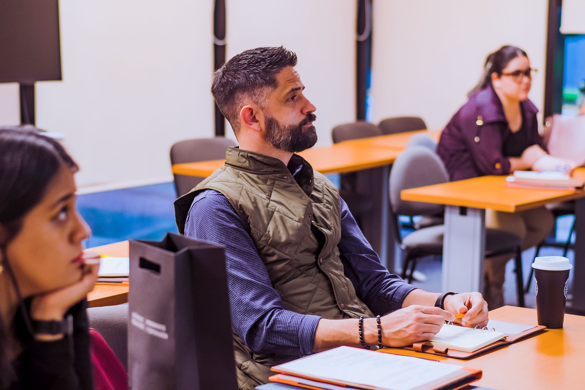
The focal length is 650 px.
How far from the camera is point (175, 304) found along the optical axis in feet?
3.41

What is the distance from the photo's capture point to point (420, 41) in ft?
22.5

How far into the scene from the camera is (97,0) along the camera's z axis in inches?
194

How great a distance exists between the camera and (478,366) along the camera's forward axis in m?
1.29

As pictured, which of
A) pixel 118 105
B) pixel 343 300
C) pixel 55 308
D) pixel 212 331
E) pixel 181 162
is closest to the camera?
pixel 55 308

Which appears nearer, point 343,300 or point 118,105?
point 343,300

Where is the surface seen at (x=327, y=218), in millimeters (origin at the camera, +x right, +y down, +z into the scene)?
(95, 64, 1756)

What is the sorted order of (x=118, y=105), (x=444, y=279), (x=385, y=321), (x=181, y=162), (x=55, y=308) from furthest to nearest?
1. (x=118, y=105)
2. (x=181, y=162)
3. (x=444, y=279)
4. (x=385, y=321)
5. (x=55, y=308)

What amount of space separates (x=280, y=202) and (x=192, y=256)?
61 centimetres

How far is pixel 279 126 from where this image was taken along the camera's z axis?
175 centimetres

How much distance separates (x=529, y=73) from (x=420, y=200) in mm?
1127

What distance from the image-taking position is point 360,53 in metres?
7.37

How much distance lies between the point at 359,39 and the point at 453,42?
3.88ft

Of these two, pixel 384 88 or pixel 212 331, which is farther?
pixel 384 88

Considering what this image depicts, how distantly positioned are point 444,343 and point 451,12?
5.77 m

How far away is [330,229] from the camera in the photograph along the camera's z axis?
1.73m

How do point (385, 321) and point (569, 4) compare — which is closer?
point (385, 321)

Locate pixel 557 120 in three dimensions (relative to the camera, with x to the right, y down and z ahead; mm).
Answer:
(1699, -481, 4180)

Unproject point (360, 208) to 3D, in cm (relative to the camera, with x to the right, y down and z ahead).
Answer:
(43, 9, 416)

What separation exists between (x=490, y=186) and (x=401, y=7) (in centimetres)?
419

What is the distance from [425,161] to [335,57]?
3.93 m

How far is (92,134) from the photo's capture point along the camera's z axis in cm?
506

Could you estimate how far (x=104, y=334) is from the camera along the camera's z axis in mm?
1613
